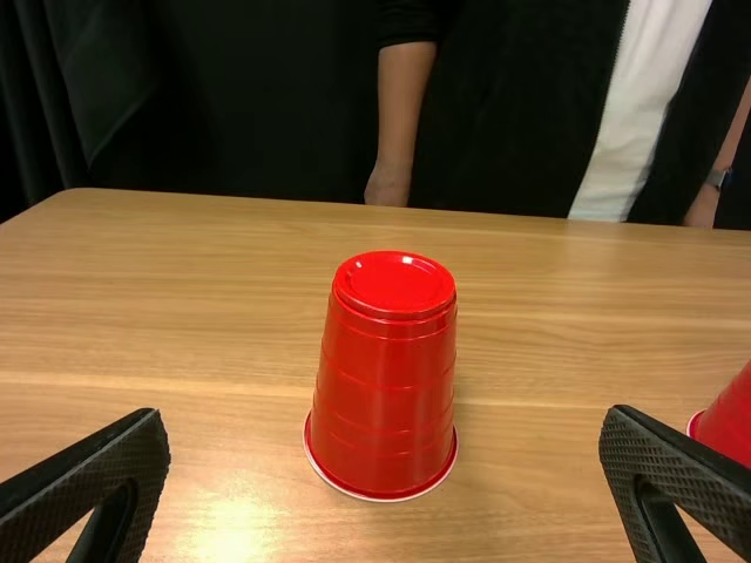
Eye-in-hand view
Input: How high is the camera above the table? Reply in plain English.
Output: It's 9.0in up.
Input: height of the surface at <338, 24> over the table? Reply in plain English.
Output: Its height is 8.3in.
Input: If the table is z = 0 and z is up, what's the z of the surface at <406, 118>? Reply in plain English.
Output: It's 4.2in up.
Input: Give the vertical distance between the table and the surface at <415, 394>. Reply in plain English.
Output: Its height is 2.6in.
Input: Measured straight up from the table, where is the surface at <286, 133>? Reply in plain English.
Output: Its height is 3.0in.
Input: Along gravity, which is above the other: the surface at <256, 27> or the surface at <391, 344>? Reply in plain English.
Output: It's the surface at <256, 27>.
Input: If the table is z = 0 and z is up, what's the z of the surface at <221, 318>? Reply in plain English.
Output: It's 0.0in up.
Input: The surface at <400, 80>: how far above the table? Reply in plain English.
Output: It's 6.0in up.
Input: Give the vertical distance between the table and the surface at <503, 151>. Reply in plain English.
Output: Its height is 3.1in.
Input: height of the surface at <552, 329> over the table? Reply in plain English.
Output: It's 0.0in up.
